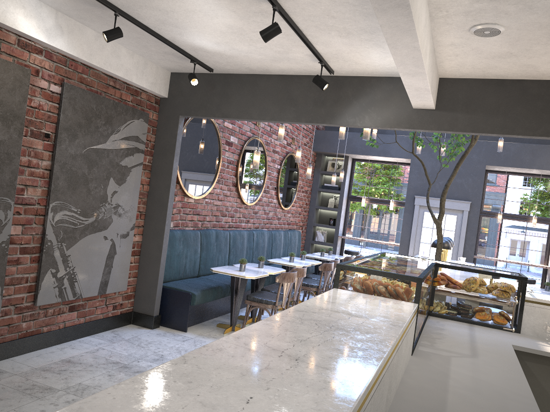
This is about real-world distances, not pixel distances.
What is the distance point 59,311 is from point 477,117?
433 centimetres

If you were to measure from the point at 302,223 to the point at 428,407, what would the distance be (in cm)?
913

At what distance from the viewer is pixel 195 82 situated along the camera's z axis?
4.88 metres

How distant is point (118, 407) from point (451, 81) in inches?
169

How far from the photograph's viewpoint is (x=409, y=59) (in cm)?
321

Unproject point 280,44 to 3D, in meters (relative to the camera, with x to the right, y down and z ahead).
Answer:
(0.04, -1.44, 4.14)

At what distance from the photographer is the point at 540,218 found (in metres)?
10.0

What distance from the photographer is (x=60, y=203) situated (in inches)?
172

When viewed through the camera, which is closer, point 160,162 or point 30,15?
point 30,15

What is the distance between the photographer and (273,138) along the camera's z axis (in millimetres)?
8913

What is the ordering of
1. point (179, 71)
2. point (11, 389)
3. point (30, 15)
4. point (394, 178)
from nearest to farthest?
point (11, 389) < point (30, 15) < point (179, 71) < point (394, 178)

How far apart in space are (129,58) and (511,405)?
14.7ft

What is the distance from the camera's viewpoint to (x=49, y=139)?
4233mm

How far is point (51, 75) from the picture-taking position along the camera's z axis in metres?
4.17

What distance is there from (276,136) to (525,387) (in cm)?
712

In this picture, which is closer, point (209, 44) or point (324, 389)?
point (324, 389)

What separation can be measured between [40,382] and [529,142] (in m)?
10.1

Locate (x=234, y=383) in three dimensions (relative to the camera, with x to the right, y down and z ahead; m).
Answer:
(-0.10, 0.43, 1.18)

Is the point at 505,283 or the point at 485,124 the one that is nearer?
the point at 505,283

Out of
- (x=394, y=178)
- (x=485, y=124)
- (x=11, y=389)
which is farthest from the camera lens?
(x=394, y=178)

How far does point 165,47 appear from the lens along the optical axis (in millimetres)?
4647

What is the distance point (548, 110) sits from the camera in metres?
4.13

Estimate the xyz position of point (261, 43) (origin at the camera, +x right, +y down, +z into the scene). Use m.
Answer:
(-0.12, -1.46, 4.18)
